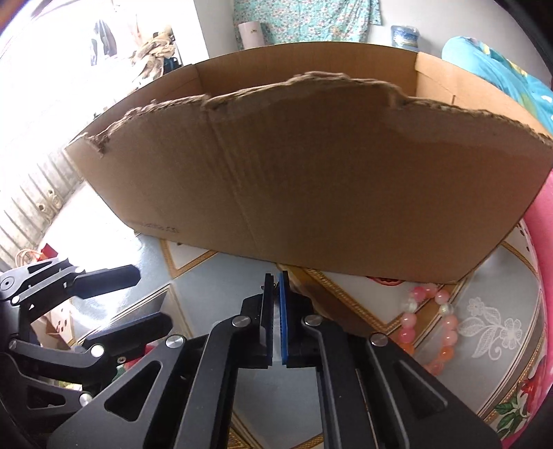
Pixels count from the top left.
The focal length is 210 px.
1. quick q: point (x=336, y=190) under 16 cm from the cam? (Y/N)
Y.
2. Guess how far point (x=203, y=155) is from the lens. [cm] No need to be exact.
8
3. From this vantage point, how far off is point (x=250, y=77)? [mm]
228
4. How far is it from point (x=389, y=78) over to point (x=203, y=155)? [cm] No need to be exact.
25
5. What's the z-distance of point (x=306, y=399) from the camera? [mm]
86
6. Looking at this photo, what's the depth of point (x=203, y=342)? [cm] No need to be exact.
7
